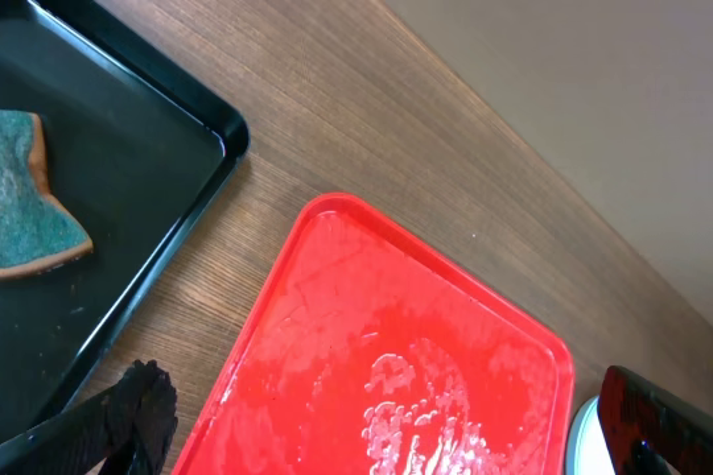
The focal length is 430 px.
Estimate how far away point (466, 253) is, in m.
0.482
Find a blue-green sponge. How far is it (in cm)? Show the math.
Position in the image: (32, 236)
Opposite edges: (9, 111), (38, 272)
Size in the image = √((38 − 9)² + (272 − 111)²) = 164 px
Real size ≈ 9.4 cm
Depth = focal length × real size / size in the image = 430 × 9.4 / 164 = 24.6 cm
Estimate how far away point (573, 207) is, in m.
0.623
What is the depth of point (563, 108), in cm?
51.6
